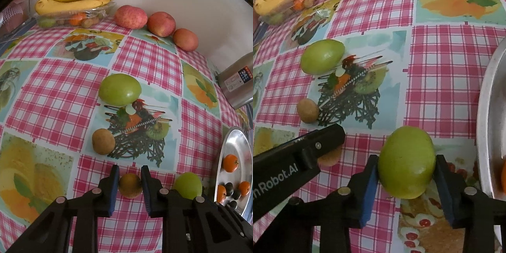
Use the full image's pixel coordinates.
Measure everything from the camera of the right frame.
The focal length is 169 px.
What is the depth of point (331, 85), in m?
0.174
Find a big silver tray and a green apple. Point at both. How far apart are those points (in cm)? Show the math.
Big silver tray: at (496, 81), depth ~ 10.7 cm
Green apple: at (407, 165), depth ~ 9.8 cm
Gap in the image plane ~ 8.4 cm
Depth gap = 10.7 - 9.8 = 0.9 cm
Total distance = sqrt(gap in the image plane**2 + depth gap**2) = sqrt(8.4**2 + 0.9**2) = 8.4 cm
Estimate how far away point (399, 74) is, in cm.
15.6
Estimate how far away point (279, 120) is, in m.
0.180
